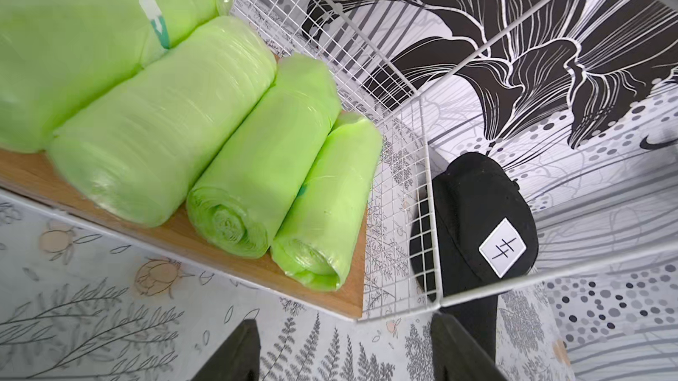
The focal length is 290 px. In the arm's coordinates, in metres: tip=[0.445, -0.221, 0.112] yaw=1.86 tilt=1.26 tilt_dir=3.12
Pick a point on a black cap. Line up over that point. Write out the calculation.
Black cap: pixel (482, 209)
Spot straight below the gripper: (215, 357)
Offset right in the image ≈ 0.246 m
Offset up in the image ≈ 0.150 m
Image right, in the arm's axes = (cos(yaw), sin(yaw)) = (cos(1.86), sin(1.86)) = (-0.285, 0.958)
Image up, in the arm's axes = (-sin(yaw), cos(yaw)) = (-0.958, -0.285)
Move = offset right * image right + offset up * image up = 0.246 * (-0.285, 0.958) + 0.150 * (-0.958, -0.285) = (-0.214, 0.193) m
New position = tip + move = (0.445, -0.221) + (-0.214, 0.193) = (0.231, -0.028) m
Length of the move = sqrt((-0.214)^2 + 0.193^2) = 0.288 m
Lined up before the move (within 0.02 m)? 0.288 >= 0.02, so no
